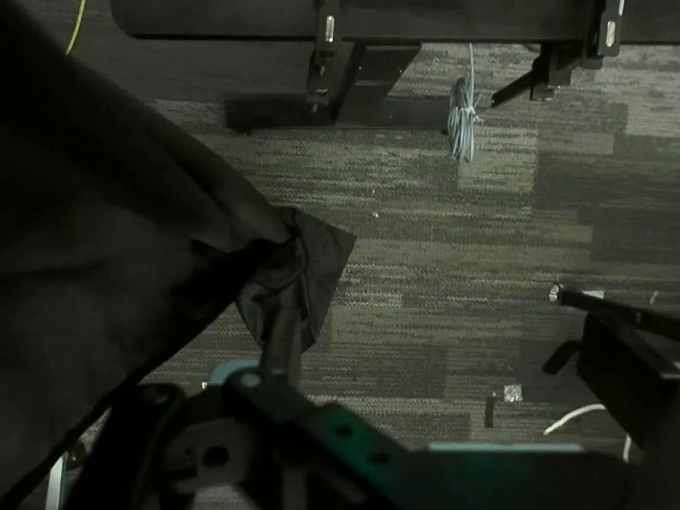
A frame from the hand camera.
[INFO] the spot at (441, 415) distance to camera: 1.48m
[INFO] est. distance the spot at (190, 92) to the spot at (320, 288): 0.61m
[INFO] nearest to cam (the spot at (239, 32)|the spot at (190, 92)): the spot at (239, 32)
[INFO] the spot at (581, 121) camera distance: 1.45m
